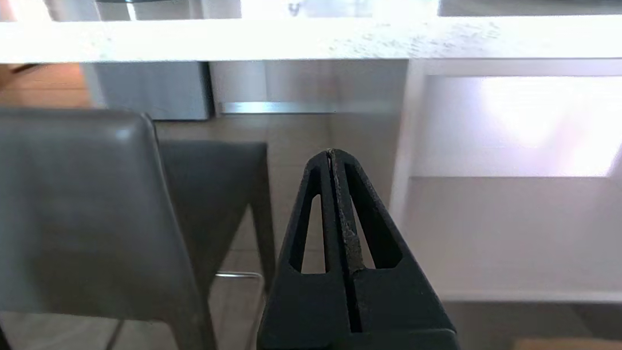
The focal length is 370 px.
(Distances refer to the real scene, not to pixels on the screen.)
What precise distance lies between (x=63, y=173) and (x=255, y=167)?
0.376m

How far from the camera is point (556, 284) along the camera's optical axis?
0.570 metres

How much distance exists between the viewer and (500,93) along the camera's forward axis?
736mm

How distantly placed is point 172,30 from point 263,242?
607mm

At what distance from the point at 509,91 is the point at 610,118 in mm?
228

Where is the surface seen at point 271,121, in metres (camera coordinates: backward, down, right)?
(-2.286, -0.336, -0.248)

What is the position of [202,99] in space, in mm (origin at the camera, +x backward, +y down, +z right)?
(-2257, -465, -672)

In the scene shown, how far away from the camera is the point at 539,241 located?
25.62 inches

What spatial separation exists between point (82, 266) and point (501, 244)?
0.632m

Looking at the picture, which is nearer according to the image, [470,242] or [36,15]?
[36,15]

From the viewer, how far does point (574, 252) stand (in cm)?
62.7

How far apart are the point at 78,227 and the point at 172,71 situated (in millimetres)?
2005

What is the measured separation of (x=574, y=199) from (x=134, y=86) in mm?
2253

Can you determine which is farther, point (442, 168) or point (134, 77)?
point (134, 77)

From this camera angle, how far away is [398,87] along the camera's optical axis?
41.3 cm

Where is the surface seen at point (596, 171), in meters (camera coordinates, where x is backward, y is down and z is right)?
(-0.824, -0.008, 0.634)

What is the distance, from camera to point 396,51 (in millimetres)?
361

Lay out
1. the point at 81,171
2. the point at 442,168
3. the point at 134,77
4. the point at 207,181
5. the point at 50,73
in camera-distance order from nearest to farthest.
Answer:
the point at 81,171
the point at 207,181
the point at 442,168
the point at 134,77
the point at 50,73

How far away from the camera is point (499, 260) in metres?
0.612

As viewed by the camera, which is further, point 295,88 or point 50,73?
point 50,73

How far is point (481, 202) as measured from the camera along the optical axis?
74.9cm

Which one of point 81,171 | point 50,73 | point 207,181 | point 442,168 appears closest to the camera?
point 81,171

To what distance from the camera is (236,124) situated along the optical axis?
89.30 inches
